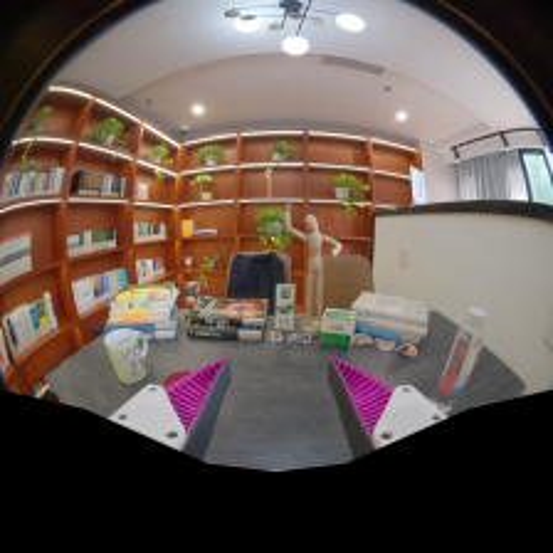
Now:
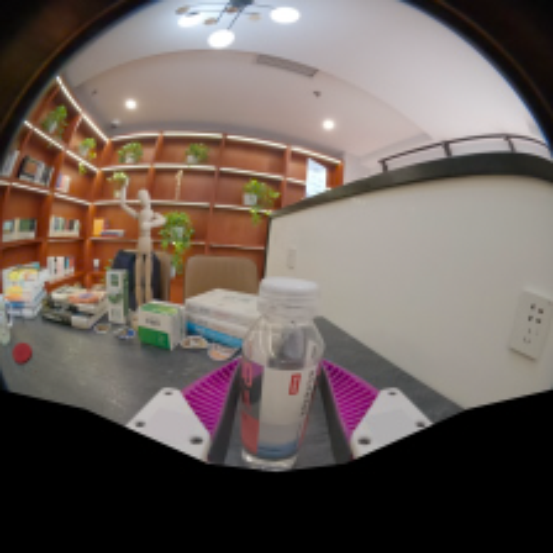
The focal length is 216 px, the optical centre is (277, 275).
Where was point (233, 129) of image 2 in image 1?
[312, 125]
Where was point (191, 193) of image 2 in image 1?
[282, 190]
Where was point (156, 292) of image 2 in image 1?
hidden
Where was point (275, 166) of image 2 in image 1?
[358, 158]
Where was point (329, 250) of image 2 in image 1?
[442, 255]
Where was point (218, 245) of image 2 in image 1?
hidden
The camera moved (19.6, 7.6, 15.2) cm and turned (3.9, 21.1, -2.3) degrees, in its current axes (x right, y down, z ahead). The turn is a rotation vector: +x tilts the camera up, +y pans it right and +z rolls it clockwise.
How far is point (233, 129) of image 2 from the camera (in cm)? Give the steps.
Match in image 1: (312, 125)
Lens distortion: too large to triangulate
Estimated depth ≈ 207.2 cm
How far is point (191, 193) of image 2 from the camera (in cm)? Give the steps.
Match in image 1: (282, 190)
Lens distortion: too large to triangulate
Estimated depth ≈ 218.0 cm
